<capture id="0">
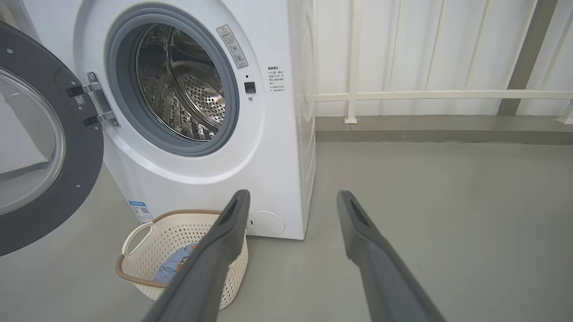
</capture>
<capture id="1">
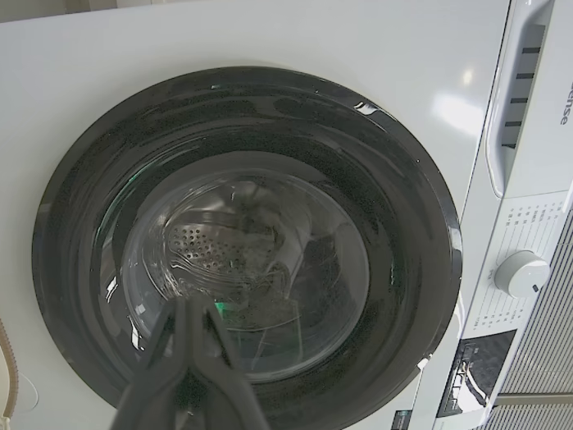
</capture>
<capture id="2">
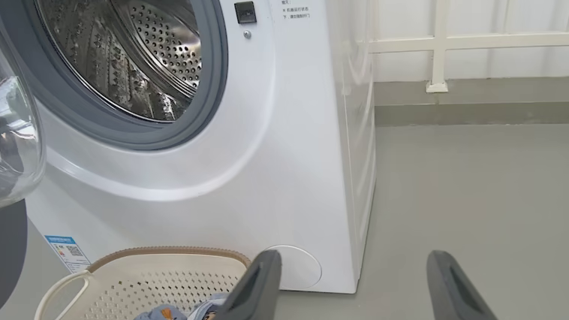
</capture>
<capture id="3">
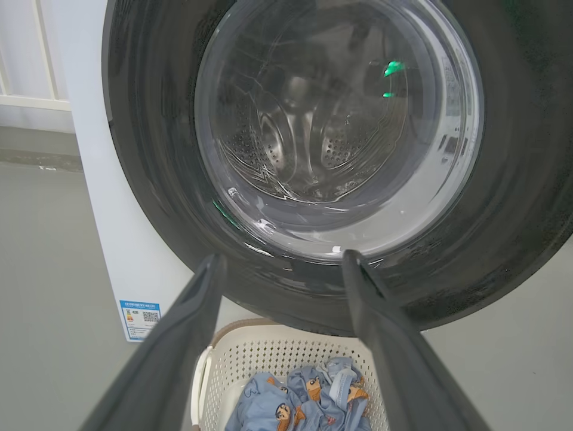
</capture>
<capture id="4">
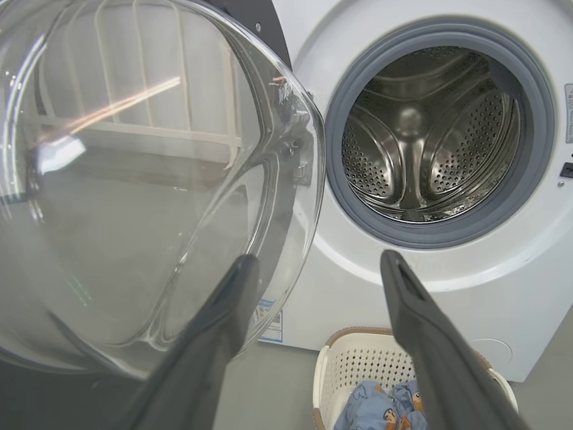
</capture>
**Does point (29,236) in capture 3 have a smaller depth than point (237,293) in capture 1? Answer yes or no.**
no

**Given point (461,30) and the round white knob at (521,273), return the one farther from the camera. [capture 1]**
round white knob at (521,273)

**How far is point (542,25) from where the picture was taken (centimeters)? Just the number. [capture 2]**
101.6

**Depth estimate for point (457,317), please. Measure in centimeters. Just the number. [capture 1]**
52.5

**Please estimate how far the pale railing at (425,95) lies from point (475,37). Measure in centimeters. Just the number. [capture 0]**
31.7

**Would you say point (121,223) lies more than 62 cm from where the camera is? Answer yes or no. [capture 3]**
no

